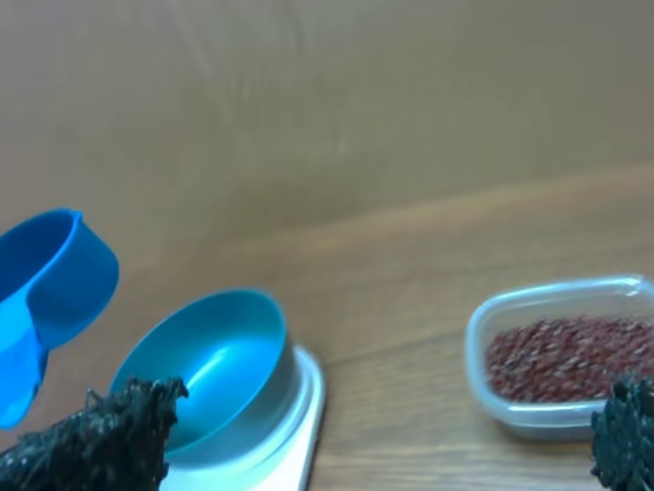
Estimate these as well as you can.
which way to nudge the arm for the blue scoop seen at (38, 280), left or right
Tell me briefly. Left, judging by the image.
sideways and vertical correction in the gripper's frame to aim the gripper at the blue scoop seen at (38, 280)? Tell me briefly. Shift 20.7 cm left and 5.5 cm down.
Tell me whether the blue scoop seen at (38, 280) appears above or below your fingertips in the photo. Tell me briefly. The blue scoop seen at (38, 280) appears above the fingertips in the photo.
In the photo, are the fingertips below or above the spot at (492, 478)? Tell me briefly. In the photo, the fingertips are above the spot at (492, 478).
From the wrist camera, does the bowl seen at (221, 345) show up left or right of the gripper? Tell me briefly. My answer: left.
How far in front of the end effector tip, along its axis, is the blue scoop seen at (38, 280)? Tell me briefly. Around 15.1 cm to go.
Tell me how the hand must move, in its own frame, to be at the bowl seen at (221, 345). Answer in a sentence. The gripper should go 17.8 cm left, 21.5 cm down and 29.9 cm forward.
